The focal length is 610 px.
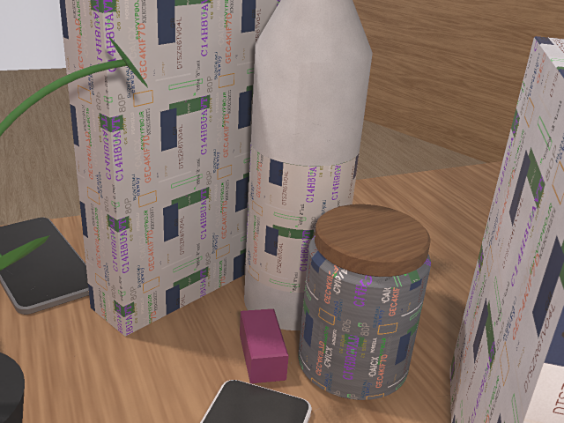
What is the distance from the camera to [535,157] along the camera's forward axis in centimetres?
31.3

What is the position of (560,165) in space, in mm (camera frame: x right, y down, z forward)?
(121, -20, 263)

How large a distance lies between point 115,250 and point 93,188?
0.051 meters

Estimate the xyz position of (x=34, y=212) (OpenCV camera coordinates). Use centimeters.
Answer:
(-105.9, 0.6, 259.8)

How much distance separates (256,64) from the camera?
1.477ft

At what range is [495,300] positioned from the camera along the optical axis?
354 mm

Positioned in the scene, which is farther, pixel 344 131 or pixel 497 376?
pixel 344 131

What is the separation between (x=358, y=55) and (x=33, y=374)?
0.337 meters

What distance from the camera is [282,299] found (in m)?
0.511

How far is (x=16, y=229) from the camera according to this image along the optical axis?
2.059 feet

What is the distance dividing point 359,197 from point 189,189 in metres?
0.320

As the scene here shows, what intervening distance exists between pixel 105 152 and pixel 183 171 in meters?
0.070

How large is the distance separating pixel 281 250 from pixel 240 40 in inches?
6.68

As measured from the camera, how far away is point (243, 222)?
0.564 m

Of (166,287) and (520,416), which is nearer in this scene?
(520,416)

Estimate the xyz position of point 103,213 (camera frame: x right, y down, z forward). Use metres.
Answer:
(-0.136, 0.002, 0.463)

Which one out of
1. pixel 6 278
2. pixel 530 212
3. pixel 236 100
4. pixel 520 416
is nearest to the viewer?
pixel 520 416

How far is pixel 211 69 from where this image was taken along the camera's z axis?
467mm

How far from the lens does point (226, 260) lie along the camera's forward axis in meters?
0.565

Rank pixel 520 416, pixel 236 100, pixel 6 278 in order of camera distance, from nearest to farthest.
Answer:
pixel 520 416, pixel 236 100, pixel 6 278

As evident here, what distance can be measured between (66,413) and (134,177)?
0.174 metres

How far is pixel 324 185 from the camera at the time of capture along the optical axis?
46.3 cm
